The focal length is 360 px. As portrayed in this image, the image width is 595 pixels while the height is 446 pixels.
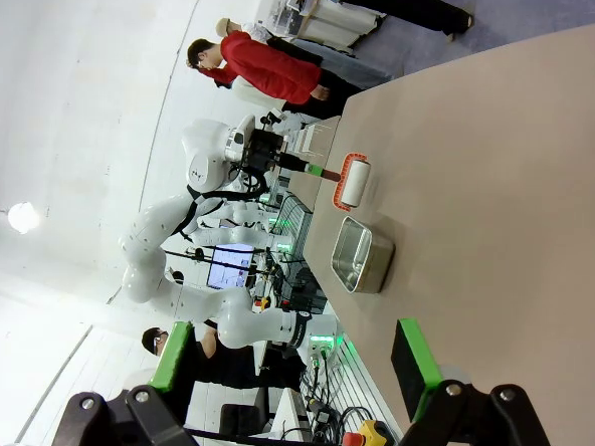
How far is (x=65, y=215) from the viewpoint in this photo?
415.5cm

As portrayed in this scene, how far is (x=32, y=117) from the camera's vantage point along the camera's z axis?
367.3cm

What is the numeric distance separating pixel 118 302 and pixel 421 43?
4.310 metres

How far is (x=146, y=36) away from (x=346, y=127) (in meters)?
3.795

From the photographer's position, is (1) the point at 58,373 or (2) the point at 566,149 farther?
(1) the point at 58,373

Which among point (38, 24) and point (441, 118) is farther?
point (38, 24)

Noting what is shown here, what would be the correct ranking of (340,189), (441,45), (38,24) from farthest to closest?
(38,24)
(441,45)
(340,189)

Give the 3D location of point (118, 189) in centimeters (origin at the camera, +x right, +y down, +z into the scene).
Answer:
(-228.0, -44.0, 423.8)

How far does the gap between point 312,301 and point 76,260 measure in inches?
146.80

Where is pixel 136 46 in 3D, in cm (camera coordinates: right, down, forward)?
(-195.7, -215.2, 376.7)

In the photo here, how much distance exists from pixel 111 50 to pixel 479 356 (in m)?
4.743

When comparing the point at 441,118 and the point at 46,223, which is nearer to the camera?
the point at 441,118

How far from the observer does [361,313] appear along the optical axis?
0.730 meters

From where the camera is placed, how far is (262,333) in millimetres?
1125

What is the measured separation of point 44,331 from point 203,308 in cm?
318.1

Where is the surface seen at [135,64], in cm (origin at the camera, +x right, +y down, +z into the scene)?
(-196.9, -193.2, 383.6)

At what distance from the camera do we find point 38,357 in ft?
8.903

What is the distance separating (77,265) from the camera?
14.400ft

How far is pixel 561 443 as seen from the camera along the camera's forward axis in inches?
8.81

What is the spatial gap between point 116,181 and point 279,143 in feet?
13.339

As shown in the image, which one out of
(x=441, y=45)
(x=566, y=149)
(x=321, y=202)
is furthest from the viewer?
(x=441, y=45)

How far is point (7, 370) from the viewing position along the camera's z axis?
2367 millimetres

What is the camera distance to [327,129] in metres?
1.940
